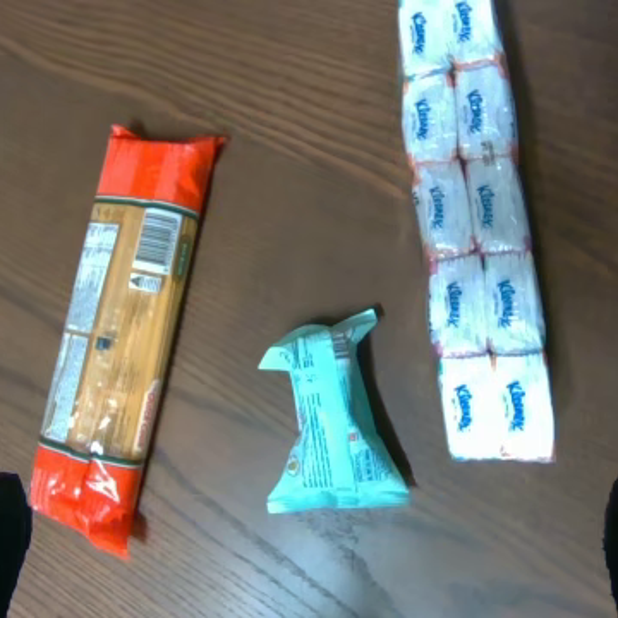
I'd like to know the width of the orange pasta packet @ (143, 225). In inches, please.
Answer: approximately 3.1 in
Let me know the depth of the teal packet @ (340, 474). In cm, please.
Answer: approximately 33.2 cm
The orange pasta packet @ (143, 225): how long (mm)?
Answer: approximately 274 mm
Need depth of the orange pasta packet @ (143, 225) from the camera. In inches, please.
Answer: approximately 15.5 in
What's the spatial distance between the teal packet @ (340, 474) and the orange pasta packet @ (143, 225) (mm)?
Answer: approximately 215 mm
